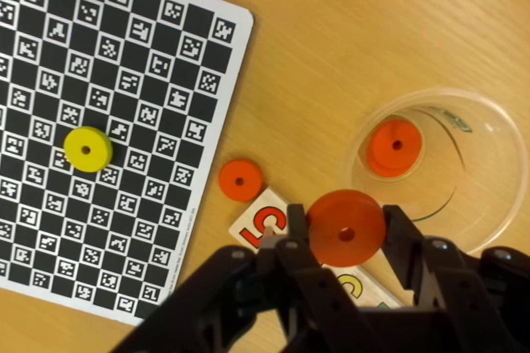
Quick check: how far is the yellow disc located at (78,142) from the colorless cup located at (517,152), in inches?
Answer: 13.6 in
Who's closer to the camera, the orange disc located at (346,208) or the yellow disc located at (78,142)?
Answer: The orange disc
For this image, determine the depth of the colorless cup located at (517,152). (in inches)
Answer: 11.1 in
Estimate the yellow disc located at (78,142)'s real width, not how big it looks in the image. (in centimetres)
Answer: 3.8 cm
